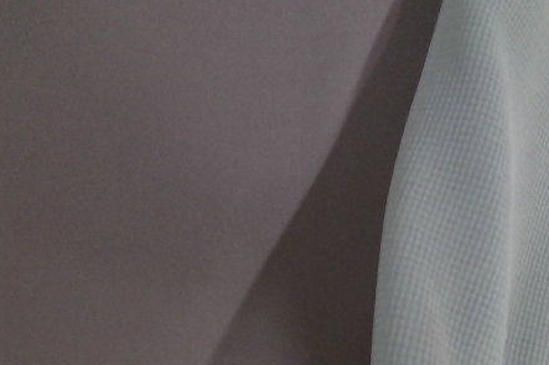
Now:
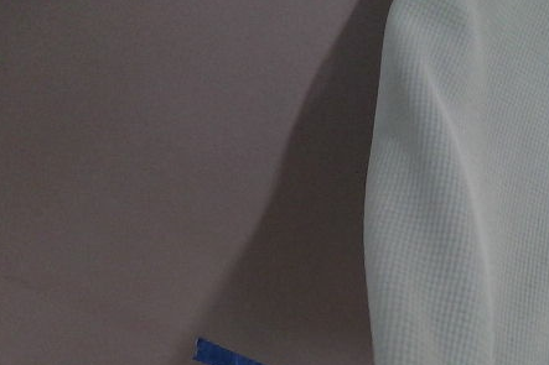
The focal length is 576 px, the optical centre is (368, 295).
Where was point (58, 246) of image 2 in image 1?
out of view
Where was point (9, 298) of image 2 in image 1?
out of view
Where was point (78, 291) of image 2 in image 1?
out of view
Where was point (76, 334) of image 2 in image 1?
out of view
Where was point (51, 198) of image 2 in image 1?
out of view
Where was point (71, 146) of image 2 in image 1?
out of view
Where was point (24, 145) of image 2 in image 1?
out of view
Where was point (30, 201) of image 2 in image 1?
out of view
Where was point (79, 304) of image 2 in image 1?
out of view
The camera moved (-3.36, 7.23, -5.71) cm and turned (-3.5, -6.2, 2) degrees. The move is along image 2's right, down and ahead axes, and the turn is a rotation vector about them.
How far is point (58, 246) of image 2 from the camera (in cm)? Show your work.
Same point in image 1: out of view, so can't triangulate
Estimated depth: about 23.7 cm
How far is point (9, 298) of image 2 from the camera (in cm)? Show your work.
Same point in image 1: out of view, so can't triangulate
Estimated depth: about 23.7 cm
